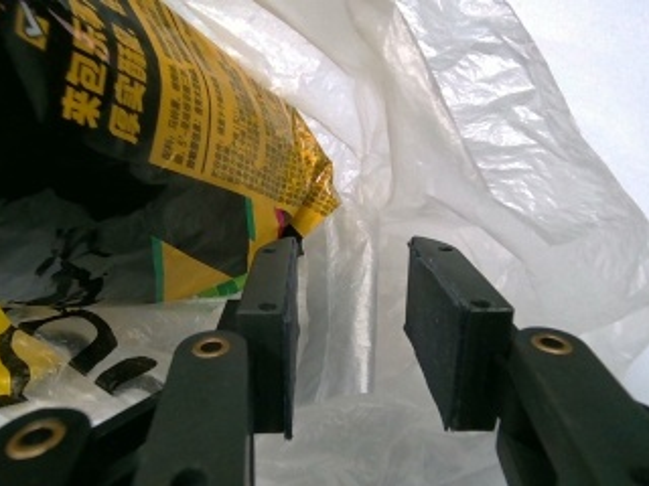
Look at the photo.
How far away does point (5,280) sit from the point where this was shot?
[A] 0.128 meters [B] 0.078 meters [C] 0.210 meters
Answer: [B]
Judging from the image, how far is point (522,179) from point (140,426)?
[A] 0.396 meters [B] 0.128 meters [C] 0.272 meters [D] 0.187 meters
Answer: [D]
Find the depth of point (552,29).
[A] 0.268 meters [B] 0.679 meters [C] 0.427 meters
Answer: [A]
